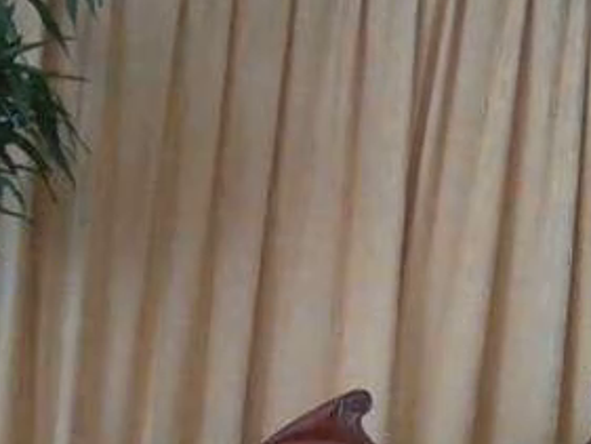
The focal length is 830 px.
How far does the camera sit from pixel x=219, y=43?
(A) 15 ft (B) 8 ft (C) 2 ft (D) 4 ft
(B) 8 ft
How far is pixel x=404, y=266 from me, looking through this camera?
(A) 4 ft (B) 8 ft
(B) 8 ft
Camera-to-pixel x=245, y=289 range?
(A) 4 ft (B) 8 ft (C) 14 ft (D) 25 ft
(B) 8 ft
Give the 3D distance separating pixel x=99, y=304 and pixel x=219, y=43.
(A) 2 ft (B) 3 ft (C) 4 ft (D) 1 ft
(B) 3 ft
